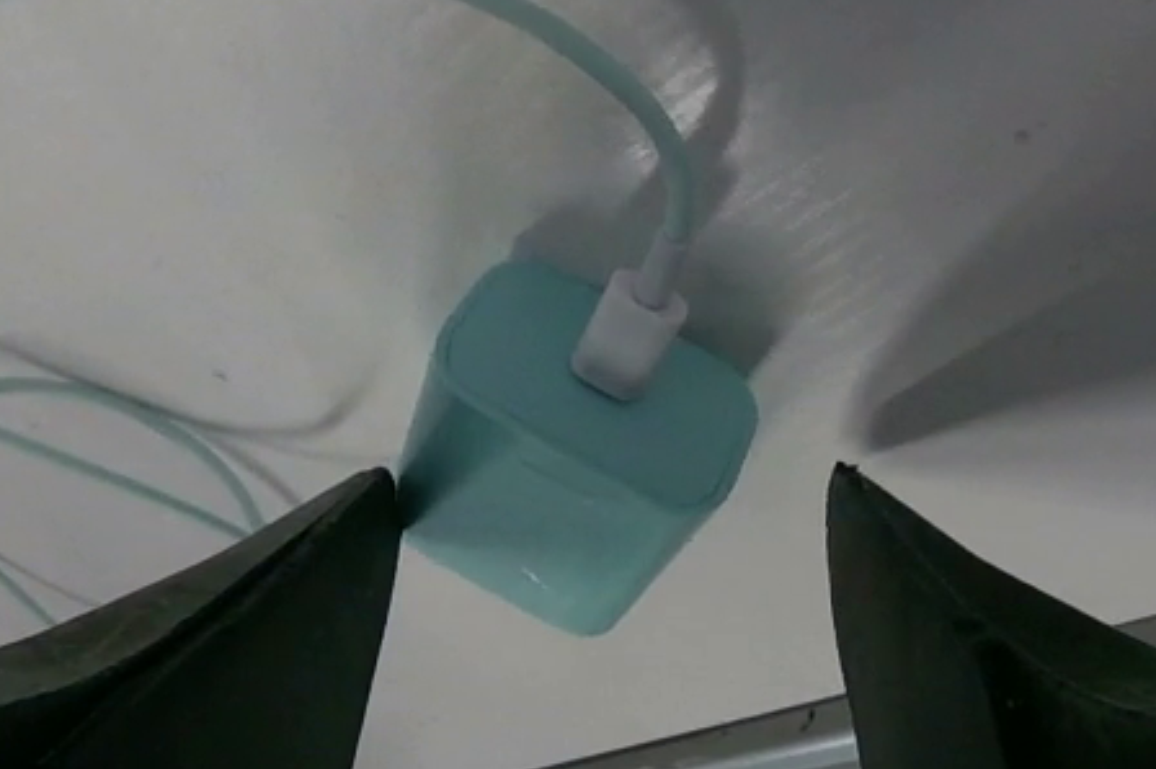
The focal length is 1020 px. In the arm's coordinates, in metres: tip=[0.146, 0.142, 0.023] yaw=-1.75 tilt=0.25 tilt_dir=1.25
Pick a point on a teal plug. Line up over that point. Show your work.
Teal plug: pixel (553, 491)
Going straight down, the gripper lands at: (609, 497)
Offset right in the image ~ -0.003 m
Offset up in the image ~ 0.018 m
Image right, in the arm's axes = (cos(yaw), sin(yaw)) = (cos(-1.75), sin(-1.75)) = (-0.178, -0.984)
Image up, in the arm's axes = (-sin(yaw), cos(yaw)) = (0.984, -0.178)
Move = offset right * image right + offset up * image up = -0.003 * (-0.178, -0.984) + 0.018 * (0.984, -0.178) = (0.018, 0.000) m
Goal = tip + move = (0.146, 0.142) + (0.018, 0.000) = (0.164, 0.142) m
Length of the move = sqrt(0.018**2 + 0.000**2) = 0.018 m
Lined up to begin with (within 0.02 m)? 0.018 < 0.02, so yes
